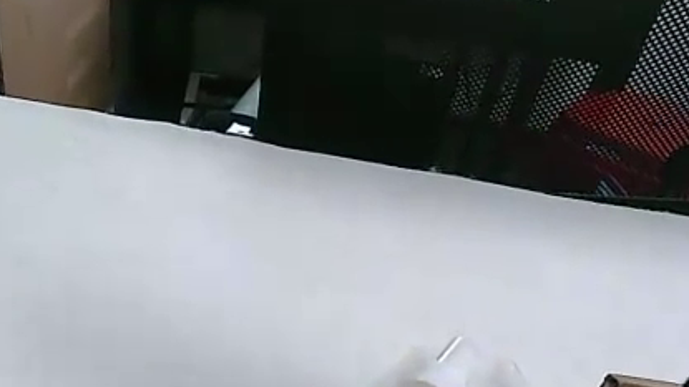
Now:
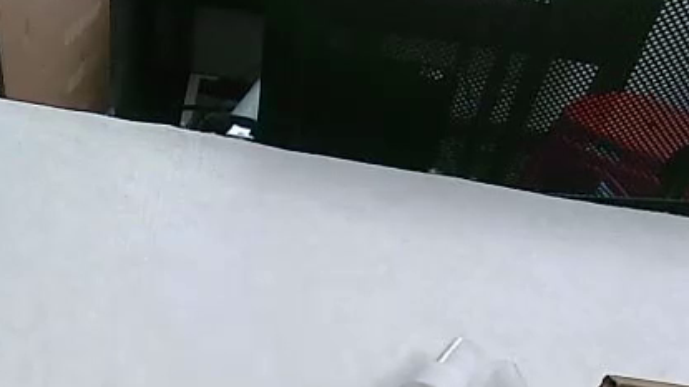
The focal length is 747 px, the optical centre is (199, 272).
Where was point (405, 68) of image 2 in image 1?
[406, 67]
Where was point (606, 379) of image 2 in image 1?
[608, 378]
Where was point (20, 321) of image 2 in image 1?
[20, 319]
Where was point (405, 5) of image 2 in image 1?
[406, 3]
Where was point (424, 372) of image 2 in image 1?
[423, 371]
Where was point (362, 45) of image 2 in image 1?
[363, 43]
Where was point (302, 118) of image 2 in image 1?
[303, 116]
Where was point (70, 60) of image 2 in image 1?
[70, 58]
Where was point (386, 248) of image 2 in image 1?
[386, 246]
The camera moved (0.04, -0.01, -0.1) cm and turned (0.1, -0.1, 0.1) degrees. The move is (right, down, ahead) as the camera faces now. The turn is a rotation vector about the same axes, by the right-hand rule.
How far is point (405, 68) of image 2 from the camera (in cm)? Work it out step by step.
Same point in image 1: (406, 67)
Lens distortion: small
With the camera's turn undone = (406, 67) rotated by (-0.1, 0.1, -0.1) degrees = (407, 68)
Parallax in x = 407 - 405 = 2 px, too small to triangulate
Depth by eye ≈ 63.9 cm
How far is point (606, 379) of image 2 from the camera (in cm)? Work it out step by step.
Same point in image 1: (608, 378)
Lens distortion: small
With the camera's turn undone = (608, 378) rotated by (-0.1, 0.1, -0.1) degrees = (610, 379)
Parallax in x = 610 - 606 = 4 px, too small to triangulate
Depth by eye ≈ 26.3 cm
